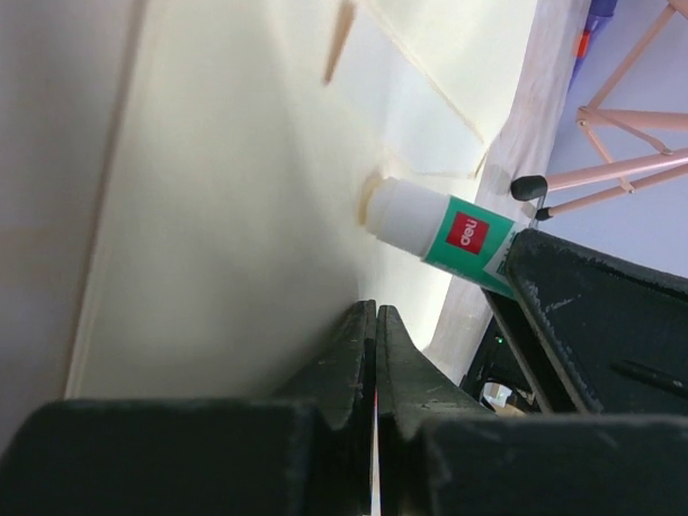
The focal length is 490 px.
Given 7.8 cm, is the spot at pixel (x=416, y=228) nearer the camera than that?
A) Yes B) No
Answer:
B)
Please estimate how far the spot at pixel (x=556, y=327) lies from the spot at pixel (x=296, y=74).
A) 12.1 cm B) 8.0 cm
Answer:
B)
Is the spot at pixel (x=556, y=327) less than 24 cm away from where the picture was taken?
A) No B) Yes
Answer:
B)
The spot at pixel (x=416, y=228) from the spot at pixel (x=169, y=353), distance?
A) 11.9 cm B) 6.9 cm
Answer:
B)
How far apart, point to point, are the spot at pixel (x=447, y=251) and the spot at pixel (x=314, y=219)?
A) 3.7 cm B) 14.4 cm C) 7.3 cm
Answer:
A)
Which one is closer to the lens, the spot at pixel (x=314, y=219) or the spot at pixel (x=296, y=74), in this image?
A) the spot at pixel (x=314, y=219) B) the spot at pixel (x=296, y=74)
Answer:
B)
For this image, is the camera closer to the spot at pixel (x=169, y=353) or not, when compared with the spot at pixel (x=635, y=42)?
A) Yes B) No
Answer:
A)
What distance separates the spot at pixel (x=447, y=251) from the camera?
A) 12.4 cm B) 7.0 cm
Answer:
A)
